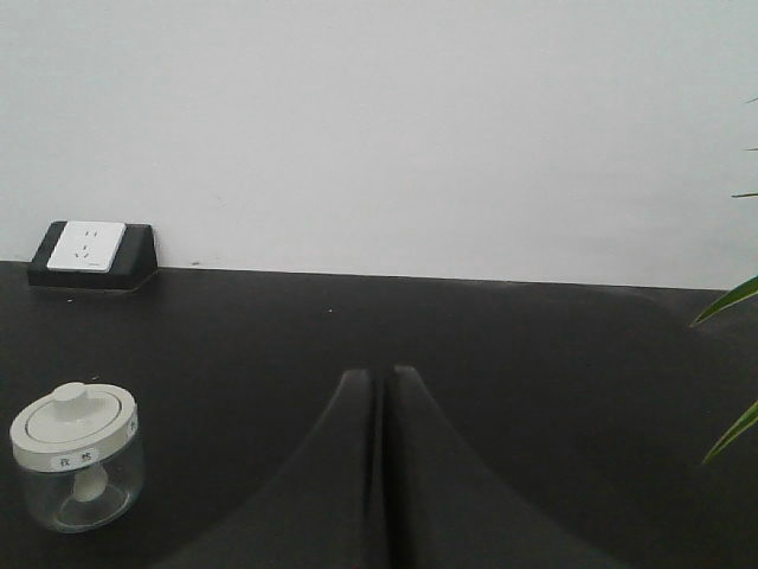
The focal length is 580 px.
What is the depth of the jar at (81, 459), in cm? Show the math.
Actual size ~ 10.4 cm
Endpoints: (64, 385), (97, 528)
Size in the image = sqrt((97 - 64)**2 + (528 - 385)**2) = 147 px
Depth = focal length * actual size / size in the image = 580 * 10.4 / 147 = 41.0 cm
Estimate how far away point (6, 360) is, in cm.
63.8
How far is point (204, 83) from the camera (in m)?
0.792
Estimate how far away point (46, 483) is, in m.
0.389
